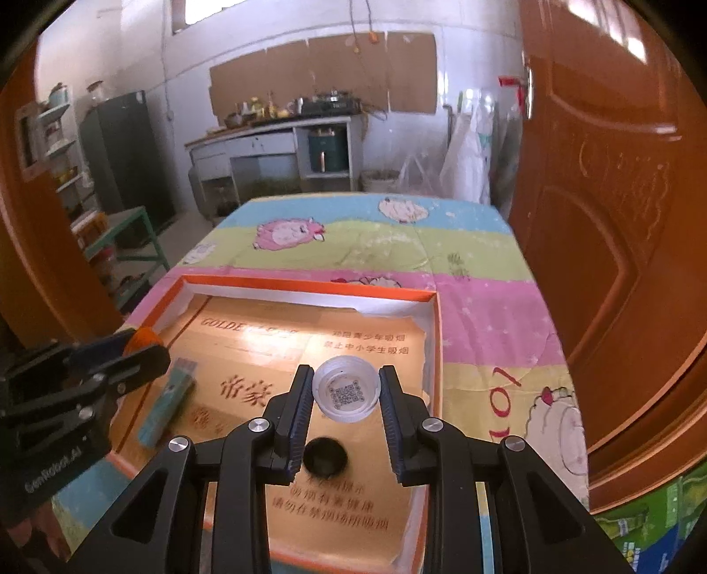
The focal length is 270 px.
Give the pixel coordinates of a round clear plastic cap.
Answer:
[345, 389]

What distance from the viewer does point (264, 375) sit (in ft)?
0.709

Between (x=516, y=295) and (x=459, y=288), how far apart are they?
0.074 m

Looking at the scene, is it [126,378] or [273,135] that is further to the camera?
[273,135]

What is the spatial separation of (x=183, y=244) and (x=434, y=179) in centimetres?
187.4

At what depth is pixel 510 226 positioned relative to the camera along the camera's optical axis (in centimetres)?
85.8

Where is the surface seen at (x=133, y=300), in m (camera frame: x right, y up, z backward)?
(-1.321, 0.011, -1.294)

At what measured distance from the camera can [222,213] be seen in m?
1.905

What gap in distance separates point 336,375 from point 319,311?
157mm

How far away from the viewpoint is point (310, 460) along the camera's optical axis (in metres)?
0.156

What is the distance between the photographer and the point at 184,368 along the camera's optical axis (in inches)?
8.29

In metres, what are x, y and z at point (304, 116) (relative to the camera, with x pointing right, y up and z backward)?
(-0.252, 1.060, -1.284)

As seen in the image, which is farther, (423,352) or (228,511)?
(423,352)

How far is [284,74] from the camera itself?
57.28 inches

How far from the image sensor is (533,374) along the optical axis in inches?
7.93

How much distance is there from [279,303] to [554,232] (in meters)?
0.705

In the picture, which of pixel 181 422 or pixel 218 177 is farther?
pixel 218 177

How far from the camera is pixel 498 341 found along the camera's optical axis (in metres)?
0.233

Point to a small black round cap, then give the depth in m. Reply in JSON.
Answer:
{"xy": [325, 455], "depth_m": 0.156}
